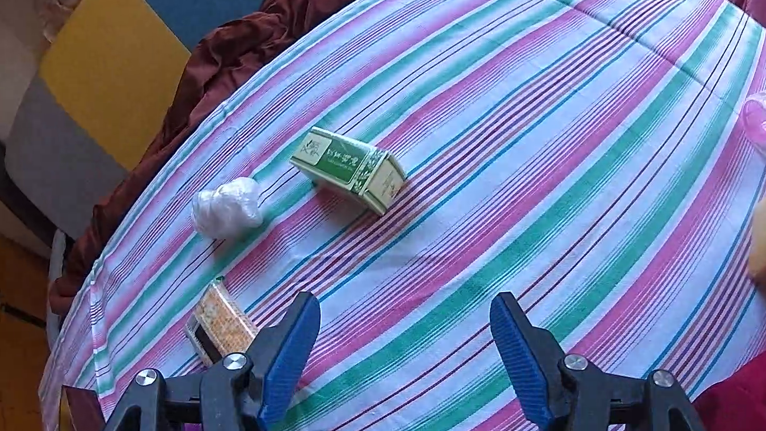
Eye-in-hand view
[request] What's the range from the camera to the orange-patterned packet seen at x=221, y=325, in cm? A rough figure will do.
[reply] 19cm
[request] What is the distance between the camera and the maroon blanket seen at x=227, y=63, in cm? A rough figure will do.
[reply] 44cm
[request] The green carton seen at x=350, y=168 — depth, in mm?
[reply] 189mm
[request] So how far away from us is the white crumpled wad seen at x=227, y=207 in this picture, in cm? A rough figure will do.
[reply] 21cm
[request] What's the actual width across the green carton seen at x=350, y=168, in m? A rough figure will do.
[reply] 0.03m
